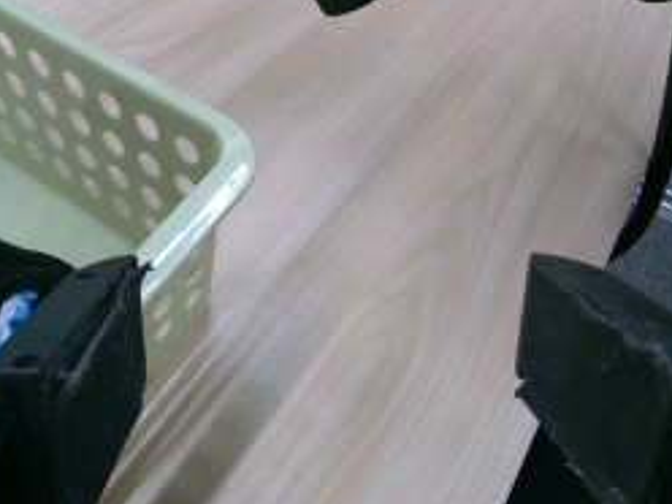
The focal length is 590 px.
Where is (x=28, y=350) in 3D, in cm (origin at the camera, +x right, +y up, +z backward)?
(-3.7, -1.2, -6.8)

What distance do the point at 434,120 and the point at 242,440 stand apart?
0.191m

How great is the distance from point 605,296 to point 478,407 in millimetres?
144

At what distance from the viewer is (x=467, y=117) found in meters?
0.315

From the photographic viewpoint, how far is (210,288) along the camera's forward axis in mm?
207

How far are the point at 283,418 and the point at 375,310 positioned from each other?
0.058 meters

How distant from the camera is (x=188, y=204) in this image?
0.465 feet

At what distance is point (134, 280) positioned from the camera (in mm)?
92

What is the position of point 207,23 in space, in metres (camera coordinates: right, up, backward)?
(-0.072, 0.127, -0.321)

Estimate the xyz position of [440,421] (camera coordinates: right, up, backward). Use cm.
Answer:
(3.7, -6.0, -21.3)

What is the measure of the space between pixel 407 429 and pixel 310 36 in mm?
224

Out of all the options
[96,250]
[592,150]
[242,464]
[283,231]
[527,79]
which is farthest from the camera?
[527,79]

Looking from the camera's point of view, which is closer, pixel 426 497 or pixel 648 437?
pixel 648 437

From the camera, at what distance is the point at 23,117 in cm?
21.1

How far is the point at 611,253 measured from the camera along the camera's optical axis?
0.914 ft

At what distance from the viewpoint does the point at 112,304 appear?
85 millimetres

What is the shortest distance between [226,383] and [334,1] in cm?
12.9

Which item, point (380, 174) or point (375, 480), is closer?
point (375, 480)

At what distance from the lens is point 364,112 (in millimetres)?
301

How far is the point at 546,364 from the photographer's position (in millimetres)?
93

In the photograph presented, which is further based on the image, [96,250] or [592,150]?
[592,150]

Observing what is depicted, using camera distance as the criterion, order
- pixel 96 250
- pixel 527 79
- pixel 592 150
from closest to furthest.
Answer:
pixel 96 250 < pixel 592 150 < pixel 527 79

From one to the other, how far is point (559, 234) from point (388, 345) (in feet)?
0.348
